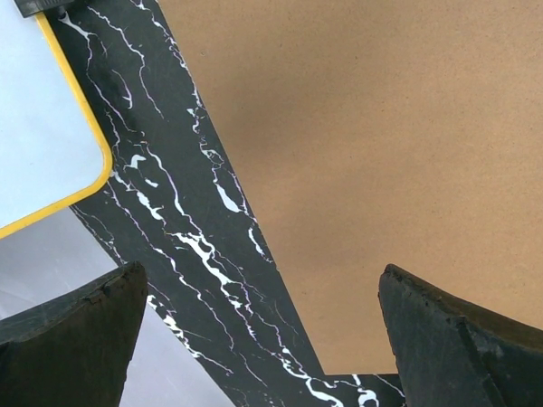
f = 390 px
In the left-right direction, the brown backing board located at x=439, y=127 is displaced from the claw by 103 millimetres right.
Along the tool axis, the brown backing board sits beyond the tool tip by 106 millimetres.
